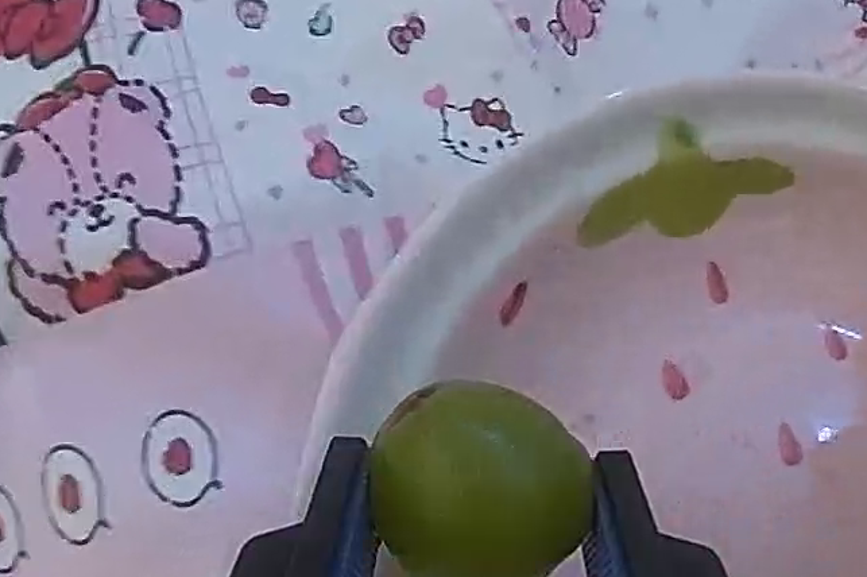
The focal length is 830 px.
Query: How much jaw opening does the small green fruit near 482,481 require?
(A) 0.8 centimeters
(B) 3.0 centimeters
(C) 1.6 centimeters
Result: B
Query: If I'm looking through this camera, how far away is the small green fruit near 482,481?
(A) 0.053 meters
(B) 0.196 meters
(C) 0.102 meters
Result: C
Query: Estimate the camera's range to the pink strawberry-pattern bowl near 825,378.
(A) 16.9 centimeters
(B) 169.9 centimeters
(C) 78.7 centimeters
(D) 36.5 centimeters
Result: A
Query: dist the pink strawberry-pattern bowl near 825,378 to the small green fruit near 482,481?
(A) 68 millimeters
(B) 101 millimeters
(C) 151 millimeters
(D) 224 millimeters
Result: B
